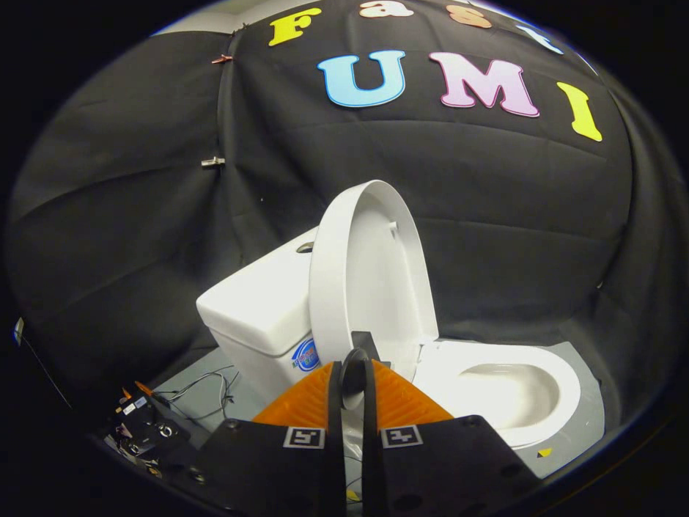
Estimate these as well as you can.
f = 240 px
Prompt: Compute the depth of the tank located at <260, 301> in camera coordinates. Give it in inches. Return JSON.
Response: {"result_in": 7.5}

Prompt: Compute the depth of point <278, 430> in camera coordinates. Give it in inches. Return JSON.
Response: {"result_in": 2.5}

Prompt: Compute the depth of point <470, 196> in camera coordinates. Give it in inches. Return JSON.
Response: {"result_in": 26.0}

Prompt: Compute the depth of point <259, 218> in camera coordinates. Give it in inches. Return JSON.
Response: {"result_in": 38.4}

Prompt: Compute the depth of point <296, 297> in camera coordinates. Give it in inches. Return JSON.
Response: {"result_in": 7.5}

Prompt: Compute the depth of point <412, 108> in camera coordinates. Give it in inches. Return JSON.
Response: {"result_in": 23.8}

